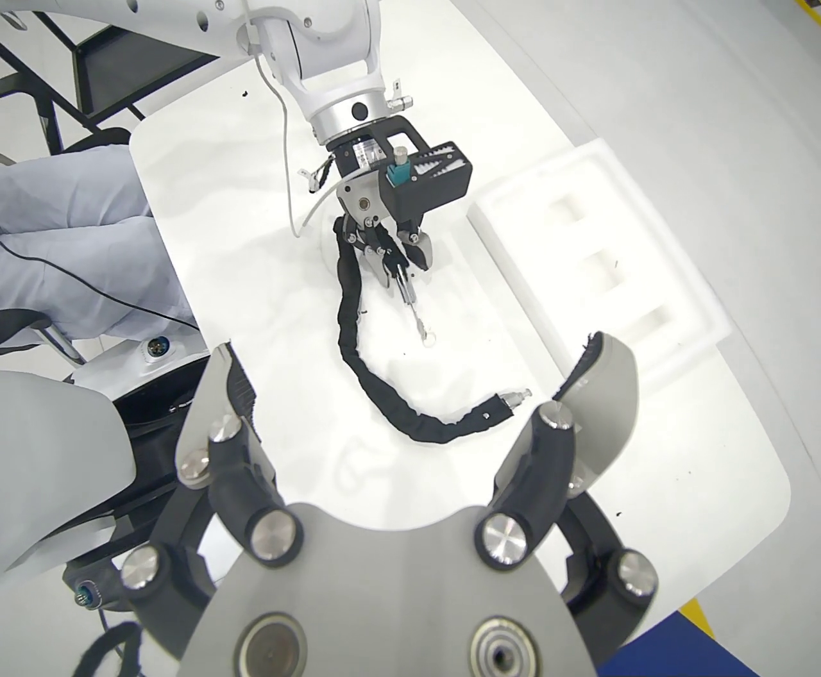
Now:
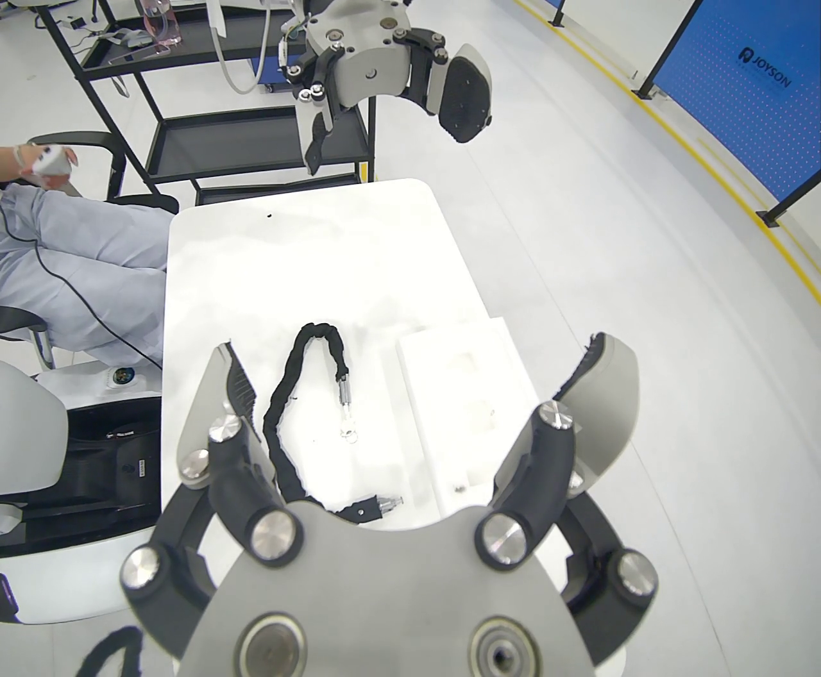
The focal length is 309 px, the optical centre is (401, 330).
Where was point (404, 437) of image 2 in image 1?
[509, 322]
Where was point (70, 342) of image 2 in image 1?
[84, 329]
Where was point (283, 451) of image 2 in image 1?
[373, 373]
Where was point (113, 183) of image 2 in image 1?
[49, 135]
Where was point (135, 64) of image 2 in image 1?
out of view
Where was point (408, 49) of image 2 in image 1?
out of view
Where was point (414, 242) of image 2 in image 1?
[445, 74]
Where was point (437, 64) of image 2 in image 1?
out of view
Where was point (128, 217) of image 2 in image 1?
[81, 166]
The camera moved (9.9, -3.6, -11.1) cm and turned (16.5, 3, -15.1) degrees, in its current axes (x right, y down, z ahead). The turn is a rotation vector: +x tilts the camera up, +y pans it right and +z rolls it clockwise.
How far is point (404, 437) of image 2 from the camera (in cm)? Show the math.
Match in image 1: (509, 322)
Lens distortion: small
Corrected for the turn = (509, 322) rotated by (-16.5, -3, 15.1) degrees = (482, 439)
Shift in x = 482 − 404 = 78 px
Pixels from centre = 482 − 401 = 81 px
Depth = (focal length × move right − pixels from centre × move ahead) ÷ shift = (309 × 9.9 − 81 × (-11.1)) ÷ 78 = (3059.1 − (-899.1)) ÷ 78 = 3958.2 ÷ 78 = 50.7 cm
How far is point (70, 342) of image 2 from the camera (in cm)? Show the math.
Match in image 1: (84, 329)
Lens distortion: too large to triangulate
Depth by eye ≈ 62.2 cm
